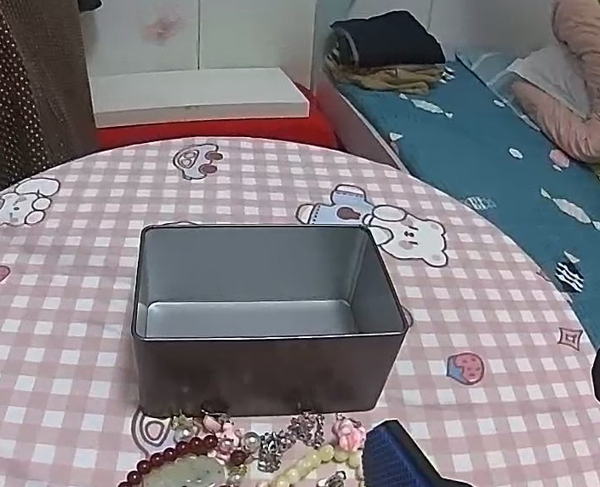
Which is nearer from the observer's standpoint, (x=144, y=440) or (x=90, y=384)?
(x=144, y=440)

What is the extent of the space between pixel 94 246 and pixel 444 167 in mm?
960

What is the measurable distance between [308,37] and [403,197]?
4.333ft

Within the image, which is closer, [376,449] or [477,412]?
[376,449]

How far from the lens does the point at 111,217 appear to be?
16.90 inches

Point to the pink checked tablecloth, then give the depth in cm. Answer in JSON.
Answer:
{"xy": [19, 358], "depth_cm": 29.9}

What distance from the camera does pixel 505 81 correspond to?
1.63 metres

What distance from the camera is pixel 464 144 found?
1309mm

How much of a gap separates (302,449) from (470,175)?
1020mm

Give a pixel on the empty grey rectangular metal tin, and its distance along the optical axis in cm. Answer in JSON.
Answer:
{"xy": [265, 319], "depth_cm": 35.6}

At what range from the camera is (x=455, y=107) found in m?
1.50

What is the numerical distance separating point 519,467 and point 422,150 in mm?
1030

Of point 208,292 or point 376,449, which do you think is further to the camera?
point 208,292

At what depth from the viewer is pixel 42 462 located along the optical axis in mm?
245

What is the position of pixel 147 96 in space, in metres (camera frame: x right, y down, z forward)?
(-0.420, -0.428, 1.427)

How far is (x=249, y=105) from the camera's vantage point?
4.721 ft

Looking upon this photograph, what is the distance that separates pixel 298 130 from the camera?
1471mm

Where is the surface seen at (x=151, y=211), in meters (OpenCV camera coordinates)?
(-0.127, -0.028, 0.441)

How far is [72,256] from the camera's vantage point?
383 millimetres
